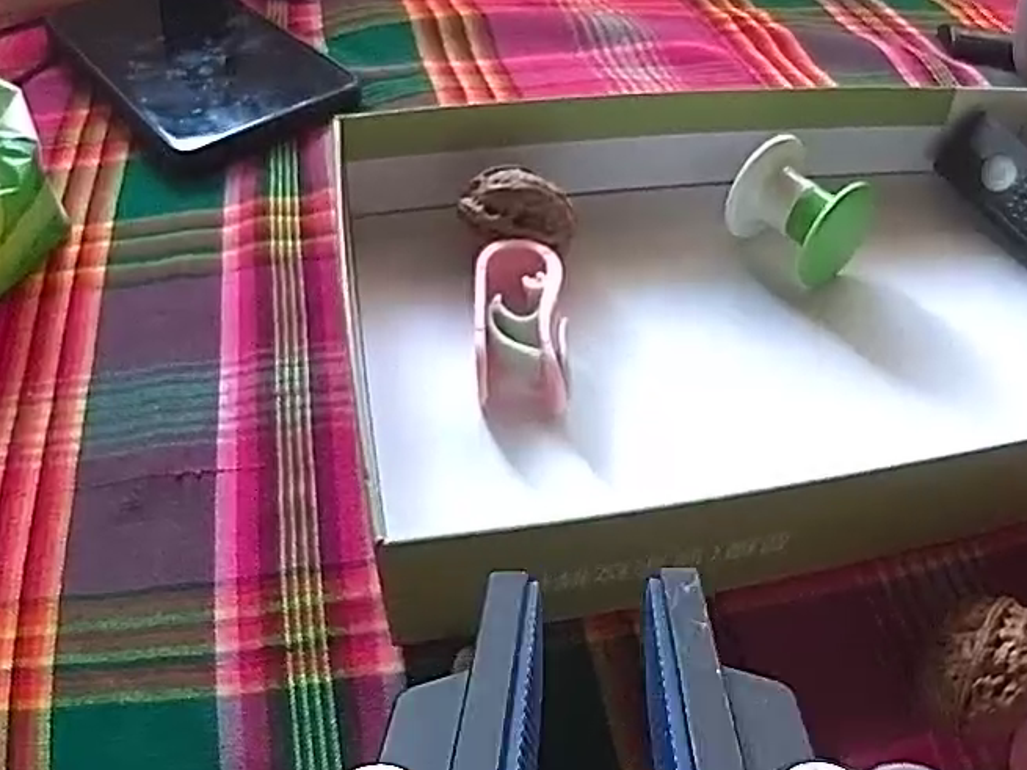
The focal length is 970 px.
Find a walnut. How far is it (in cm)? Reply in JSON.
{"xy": [507, 198], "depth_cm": 25.2}
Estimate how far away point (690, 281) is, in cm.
27.1
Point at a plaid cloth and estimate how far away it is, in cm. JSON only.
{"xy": [80, 593], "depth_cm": 18.7}
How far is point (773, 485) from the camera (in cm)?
17.4
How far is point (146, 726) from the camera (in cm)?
16.7
